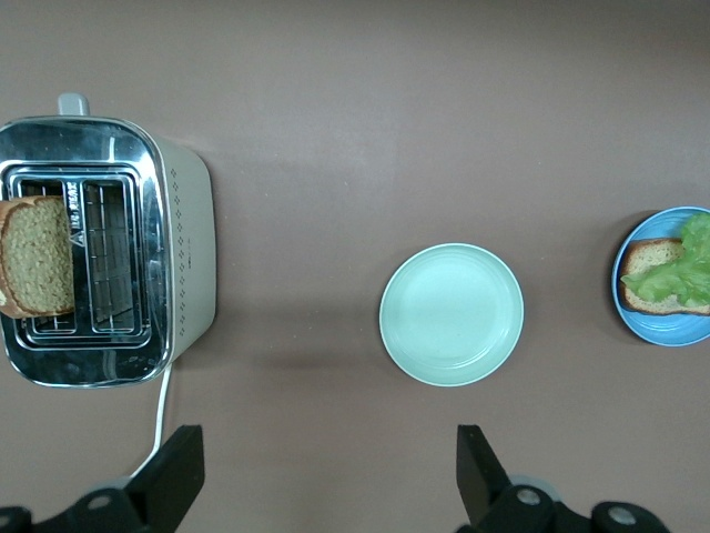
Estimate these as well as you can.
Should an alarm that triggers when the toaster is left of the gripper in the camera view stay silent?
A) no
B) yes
A)
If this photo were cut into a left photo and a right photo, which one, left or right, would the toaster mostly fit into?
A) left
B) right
A)
